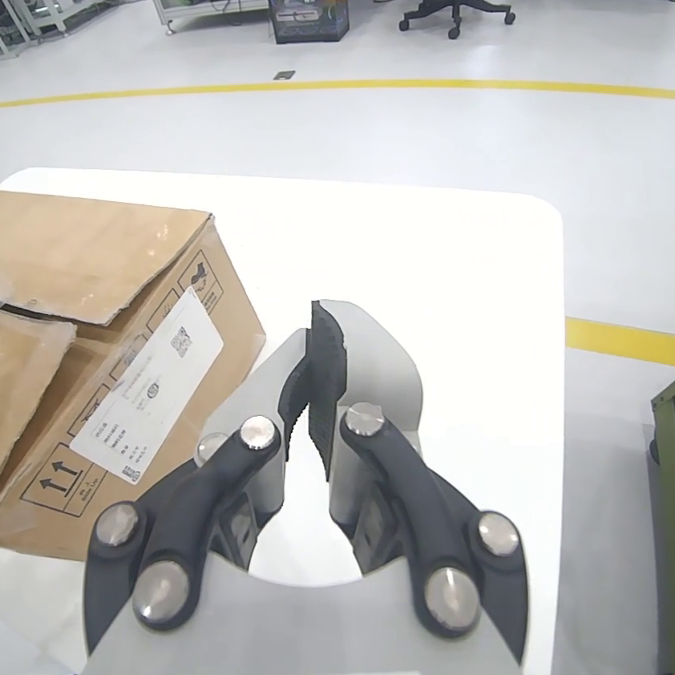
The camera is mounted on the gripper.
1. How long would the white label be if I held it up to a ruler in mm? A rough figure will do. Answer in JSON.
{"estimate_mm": 129}
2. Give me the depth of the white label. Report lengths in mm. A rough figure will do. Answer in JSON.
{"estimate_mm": 268}
